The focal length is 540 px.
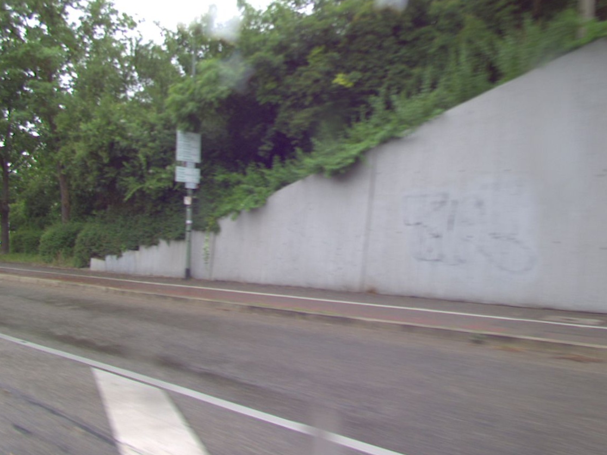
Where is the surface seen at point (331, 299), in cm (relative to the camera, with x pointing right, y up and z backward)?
(57, -145, -1117)

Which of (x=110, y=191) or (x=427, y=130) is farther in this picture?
(x=110, y=191)

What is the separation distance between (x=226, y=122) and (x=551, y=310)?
12.3 meters

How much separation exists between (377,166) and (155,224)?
793 cm

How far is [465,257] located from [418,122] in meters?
2.82

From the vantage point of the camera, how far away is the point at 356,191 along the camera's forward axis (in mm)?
11817

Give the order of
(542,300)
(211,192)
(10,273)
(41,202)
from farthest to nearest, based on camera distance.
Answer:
1. (41,202)
2. (10,273)
3. (211,192)
4. (542,300)

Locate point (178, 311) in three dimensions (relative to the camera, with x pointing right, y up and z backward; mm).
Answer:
(-2437, -1587, -10496)

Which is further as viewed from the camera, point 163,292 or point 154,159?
point 154,159

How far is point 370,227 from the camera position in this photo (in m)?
11.5

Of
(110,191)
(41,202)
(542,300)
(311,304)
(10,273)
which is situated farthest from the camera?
(41,202)

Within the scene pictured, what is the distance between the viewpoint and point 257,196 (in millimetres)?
14211

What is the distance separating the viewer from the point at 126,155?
16190mm

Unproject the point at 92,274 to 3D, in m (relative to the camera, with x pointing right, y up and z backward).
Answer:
(-7.41, -1.60, -18.80)

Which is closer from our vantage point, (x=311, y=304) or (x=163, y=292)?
(x=311, y=304)

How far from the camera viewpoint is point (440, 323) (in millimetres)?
10167

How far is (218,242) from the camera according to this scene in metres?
14.7

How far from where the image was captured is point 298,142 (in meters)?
14.2

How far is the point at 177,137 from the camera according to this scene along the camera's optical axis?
16.0m

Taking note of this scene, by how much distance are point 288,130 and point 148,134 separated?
4.74 metres

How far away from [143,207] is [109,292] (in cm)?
418

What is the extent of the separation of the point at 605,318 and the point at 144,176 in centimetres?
1227

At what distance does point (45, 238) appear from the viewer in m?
27.4
